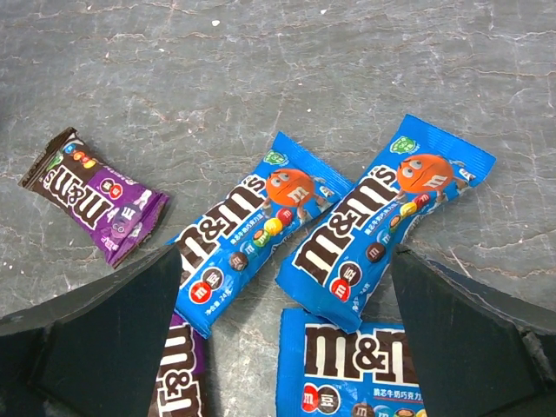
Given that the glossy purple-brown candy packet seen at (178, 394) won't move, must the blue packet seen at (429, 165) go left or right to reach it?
Left.
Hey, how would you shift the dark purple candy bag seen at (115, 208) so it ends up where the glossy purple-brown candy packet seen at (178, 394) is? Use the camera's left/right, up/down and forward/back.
6.2 cm to the right; 10.5 cm down; 5.8 cm back.
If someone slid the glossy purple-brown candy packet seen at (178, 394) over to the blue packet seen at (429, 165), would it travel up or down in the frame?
Up.
